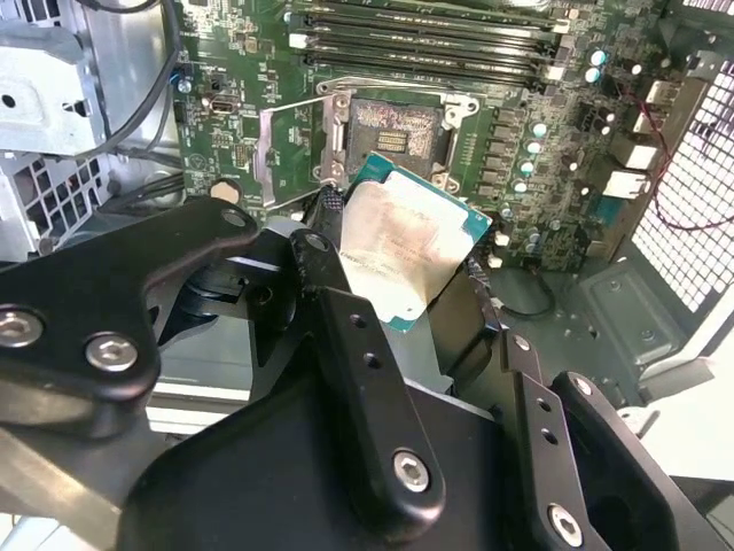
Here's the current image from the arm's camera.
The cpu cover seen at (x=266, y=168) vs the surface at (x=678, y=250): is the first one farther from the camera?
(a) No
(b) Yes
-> b
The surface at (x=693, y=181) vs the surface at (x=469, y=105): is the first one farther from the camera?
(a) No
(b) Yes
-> a
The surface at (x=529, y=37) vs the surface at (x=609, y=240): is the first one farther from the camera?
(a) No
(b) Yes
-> a
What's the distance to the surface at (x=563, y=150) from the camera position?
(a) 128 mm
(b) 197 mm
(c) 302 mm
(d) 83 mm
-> c
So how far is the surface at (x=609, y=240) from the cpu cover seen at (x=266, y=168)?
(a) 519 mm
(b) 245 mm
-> b
